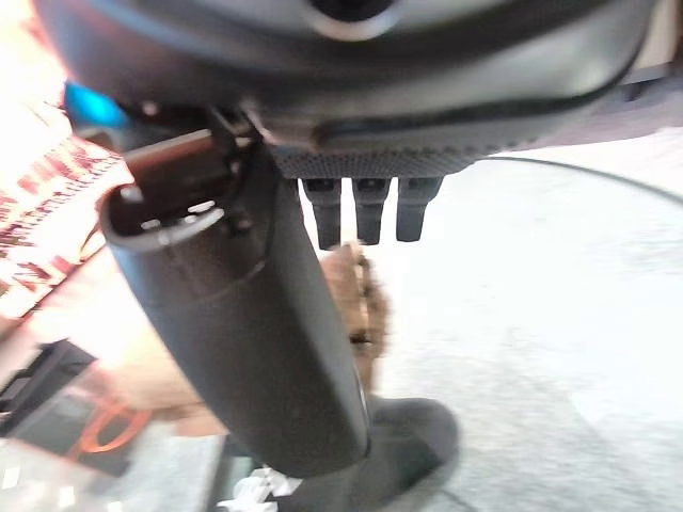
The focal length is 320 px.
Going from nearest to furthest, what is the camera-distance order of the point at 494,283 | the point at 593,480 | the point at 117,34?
the point at 117,34 → the point at 593,480 → the point at 494,283

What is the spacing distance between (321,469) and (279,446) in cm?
2.5

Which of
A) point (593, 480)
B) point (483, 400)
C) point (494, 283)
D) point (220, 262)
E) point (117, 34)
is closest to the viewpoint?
point (117, 34)

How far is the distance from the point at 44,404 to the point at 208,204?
2.826 feet

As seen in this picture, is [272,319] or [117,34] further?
[272,319]

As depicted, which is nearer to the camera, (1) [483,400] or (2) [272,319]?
(2) [272,319]

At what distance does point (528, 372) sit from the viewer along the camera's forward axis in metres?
0.46

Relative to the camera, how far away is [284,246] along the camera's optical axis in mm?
73

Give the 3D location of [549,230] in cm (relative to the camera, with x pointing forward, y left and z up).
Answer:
(63.4, -40.5, 6.7)

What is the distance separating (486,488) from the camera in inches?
15.49

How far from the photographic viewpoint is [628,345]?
429 millimetres

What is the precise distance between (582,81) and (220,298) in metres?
0.07

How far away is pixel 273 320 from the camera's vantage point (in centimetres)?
7.4

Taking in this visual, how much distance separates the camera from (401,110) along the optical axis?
0.06 meters

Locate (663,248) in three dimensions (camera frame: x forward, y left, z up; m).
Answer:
(0.502, -0.502, 0.026)

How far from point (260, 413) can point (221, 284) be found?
41 mm

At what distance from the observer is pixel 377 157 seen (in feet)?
0.24

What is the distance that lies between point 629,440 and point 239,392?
1.567 feet

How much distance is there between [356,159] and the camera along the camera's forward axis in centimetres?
7.4

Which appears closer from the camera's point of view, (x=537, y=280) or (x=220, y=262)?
(x=220, y=262)

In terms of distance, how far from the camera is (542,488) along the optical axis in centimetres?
36.8

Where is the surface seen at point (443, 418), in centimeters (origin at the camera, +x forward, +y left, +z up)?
(43.9, -13.8, -20.9)

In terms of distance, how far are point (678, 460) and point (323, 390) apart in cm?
46.3
